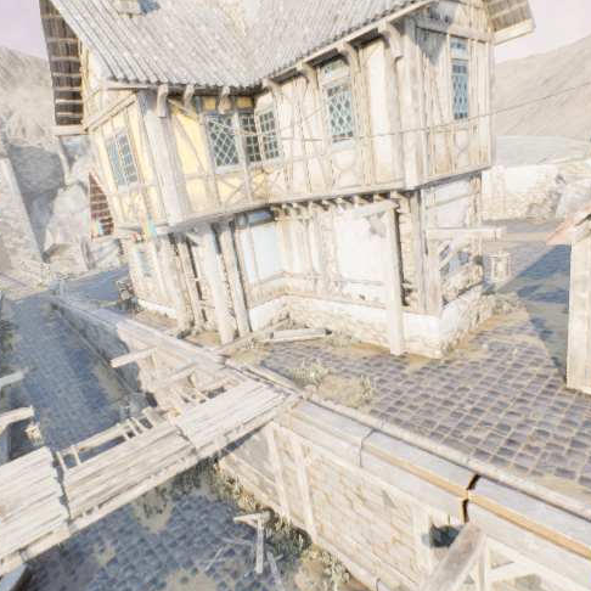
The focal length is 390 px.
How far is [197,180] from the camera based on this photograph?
31.4ft

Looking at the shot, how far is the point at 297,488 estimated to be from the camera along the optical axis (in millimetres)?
8813

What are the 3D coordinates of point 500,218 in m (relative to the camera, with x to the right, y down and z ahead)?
(12.82, -4.87, 25.25)

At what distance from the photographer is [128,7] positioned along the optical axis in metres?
9.17

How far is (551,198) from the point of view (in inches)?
902

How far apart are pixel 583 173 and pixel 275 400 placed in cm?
2278

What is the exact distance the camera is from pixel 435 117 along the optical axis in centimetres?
829

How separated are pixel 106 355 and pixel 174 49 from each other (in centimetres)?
1389

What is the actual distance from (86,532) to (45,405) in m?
8.01

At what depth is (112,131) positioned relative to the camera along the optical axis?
396 inches

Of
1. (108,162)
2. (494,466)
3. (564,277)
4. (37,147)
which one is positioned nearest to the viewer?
(494,466)

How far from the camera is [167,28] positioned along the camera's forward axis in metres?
9.65

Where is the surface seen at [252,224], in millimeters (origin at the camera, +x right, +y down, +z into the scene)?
(-1322, -2131, 11581)

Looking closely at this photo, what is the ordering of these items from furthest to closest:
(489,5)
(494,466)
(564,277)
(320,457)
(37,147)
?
(37,147) > (564,277) > (489,5) > (320,457) > (494,466)

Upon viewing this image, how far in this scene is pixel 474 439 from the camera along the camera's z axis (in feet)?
21.6

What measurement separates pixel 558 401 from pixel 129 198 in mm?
10968

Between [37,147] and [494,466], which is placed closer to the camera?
[494,466]

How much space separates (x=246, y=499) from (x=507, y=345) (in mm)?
7463

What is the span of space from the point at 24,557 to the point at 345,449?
509 centimetres

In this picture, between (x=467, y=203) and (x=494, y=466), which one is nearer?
(x=494, y=466)

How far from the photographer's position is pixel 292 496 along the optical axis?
9.09 m

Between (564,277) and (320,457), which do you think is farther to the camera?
(564,277)

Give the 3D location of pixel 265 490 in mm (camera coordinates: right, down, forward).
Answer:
(-791, 5009, 10018)
